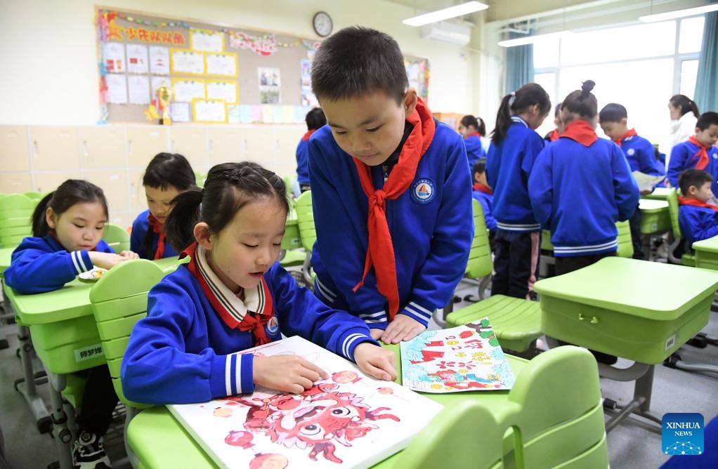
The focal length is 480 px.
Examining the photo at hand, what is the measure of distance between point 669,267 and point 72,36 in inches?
200

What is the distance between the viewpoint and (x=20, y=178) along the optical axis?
420cm

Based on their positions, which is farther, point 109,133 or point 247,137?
point 247,137

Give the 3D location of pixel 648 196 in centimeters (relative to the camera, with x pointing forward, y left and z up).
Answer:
(428, -256, 34)

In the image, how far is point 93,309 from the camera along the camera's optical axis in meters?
1.08

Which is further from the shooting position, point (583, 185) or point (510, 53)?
point (510, 53)

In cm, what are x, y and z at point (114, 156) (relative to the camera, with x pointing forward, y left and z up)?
(465, 235, 75)

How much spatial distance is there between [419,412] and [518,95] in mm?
2398

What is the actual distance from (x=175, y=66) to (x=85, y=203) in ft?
12.6

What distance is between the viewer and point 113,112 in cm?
479

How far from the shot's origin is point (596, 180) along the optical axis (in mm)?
2326

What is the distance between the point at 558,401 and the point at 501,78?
9503 millimetres

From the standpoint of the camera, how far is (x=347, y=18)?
6785 mm

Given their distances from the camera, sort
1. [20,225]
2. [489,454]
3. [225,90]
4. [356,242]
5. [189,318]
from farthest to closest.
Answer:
[225,90]
[20,225]
[356,242]
[189,318]
[489,454]

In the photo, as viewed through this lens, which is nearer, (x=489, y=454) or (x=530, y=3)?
(x=489, y=454)

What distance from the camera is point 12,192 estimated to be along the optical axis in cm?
418

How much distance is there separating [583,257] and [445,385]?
6.18 feet

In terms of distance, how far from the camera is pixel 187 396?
2.51ft

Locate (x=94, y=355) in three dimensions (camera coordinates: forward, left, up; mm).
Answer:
(1453, 793, -364)

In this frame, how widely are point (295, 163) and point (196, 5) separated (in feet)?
6.67

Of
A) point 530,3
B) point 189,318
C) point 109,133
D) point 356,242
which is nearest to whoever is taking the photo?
point 189,318

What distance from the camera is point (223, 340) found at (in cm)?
100

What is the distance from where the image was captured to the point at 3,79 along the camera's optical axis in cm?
420
